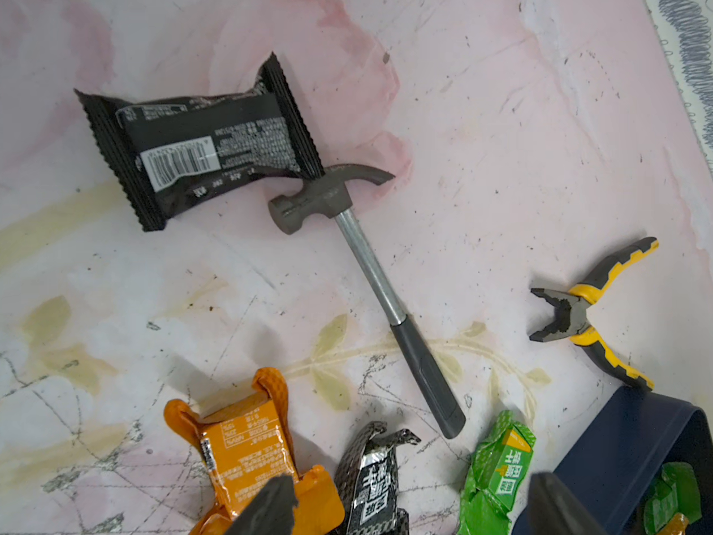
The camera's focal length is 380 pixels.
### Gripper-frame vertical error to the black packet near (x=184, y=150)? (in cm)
Up: 6.4 centimeters.

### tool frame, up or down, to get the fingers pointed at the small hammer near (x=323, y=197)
Up.

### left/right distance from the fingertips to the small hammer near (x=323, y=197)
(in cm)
Left: 4.3 centimeters.

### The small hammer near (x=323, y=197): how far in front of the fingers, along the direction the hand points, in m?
0.122 meters.

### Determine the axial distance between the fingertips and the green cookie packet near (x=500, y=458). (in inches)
4.3 inches.

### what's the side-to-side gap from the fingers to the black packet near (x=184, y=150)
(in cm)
Left: 8.9 centimeters.

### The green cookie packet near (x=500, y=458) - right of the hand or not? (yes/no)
Yes.

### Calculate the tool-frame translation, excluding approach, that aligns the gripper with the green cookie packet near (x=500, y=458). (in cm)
Right: 5.7 centimeters, down: 11.9 centimeters.

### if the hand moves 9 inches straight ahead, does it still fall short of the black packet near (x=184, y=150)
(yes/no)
No.

